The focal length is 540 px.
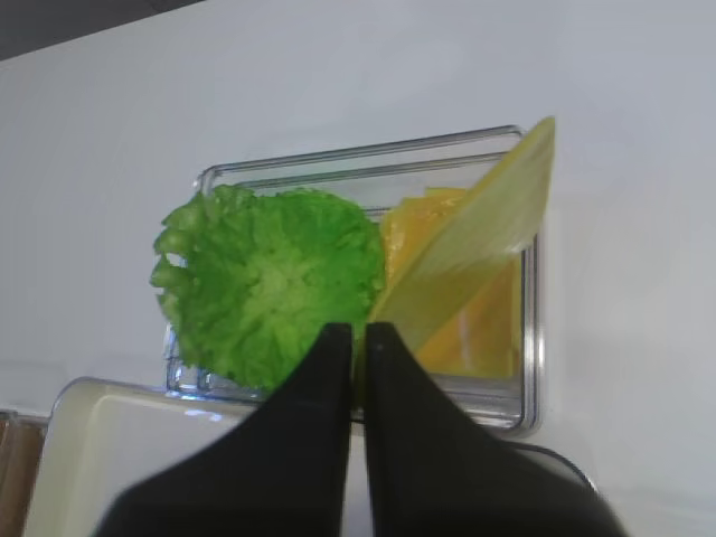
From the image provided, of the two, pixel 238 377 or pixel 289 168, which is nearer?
pixel 238 377

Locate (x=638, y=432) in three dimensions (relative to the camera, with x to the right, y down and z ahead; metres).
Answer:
(0.127, 0.083, 0.253)

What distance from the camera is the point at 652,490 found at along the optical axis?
244mm

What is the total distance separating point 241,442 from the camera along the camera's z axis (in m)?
0.070

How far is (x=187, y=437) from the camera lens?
36.7 centimetres

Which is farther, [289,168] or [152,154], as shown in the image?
[152,154]

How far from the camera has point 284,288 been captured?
315mm

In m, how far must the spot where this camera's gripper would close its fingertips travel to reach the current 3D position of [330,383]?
0.033

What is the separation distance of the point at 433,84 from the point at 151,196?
0.807 feet

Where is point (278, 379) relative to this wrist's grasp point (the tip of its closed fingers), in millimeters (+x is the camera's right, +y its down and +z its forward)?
(-44, 44, 171)

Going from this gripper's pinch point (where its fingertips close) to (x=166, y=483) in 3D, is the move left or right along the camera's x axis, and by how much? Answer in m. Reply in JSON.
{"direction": "left", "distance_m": 0.020}

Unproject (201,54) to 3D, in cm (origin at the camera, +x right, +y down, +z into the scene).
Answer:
(-13.6, -16.9, 47.1)

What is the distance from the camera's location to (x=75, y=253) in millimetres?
473

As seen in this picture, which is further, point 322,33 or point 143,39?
point 143,39

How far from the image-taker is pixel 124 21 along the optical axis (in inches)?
23.32

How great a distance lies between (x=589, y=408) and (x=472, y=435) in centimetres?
21.9

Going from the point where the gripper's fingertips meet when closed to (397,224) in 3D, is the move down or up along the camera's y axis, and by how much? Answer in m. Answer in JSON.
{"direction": "up", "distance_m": 0.040}

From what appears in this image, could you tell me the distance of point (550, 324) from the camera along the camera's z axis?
0.926 feet

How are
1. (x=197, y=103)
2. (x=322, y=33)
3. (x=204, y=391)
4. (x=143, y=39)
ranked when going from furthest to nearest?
(x=143, y=39) → (x=197, y=103) → (x=322, y=33) → (x=204, y=391)

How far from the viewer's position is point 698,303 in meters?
0.256

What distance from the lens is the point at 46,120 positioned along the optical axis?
55.5cm

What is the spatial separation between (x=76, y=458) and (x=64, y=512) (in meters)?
0.037

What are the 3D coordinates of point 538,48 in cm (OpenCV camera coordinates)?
(10.6, -12.1, 32.8)

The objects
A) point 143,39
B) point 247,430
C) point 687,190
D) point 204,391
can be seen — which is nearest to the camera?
point 247,430

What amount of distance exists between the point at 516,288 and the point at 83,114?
47.0 cm

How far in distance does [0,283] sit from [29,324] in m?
0.069

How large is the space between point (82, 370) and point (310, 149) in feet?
0.814
